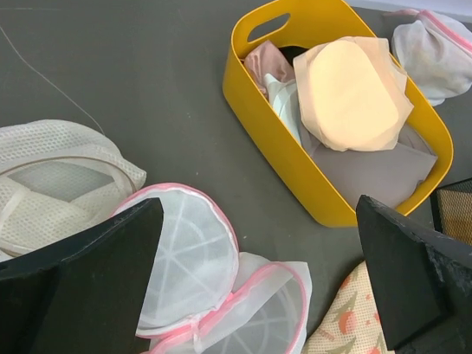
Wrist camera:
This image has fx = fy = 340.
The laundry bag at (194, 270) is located 28.0 centimetres from the end effector's fingertips.
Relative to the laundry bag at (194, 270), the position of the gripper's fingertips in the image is higher.
